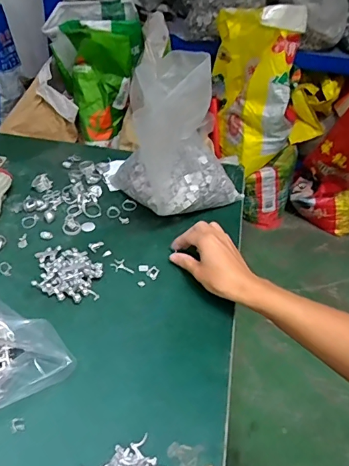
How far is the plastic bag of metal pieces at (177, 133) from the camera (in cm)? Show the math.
Opposite edges: (174, 50), (174, 215)
Real size ≈ 22.8 cm
Size in pixels = 215 − 50 = 165 px
Focal length ≈ 420 px
Depth = focal length × real size ÷ size in pixels = 420 × 22.8 ÷ 165 = 58.0 cm
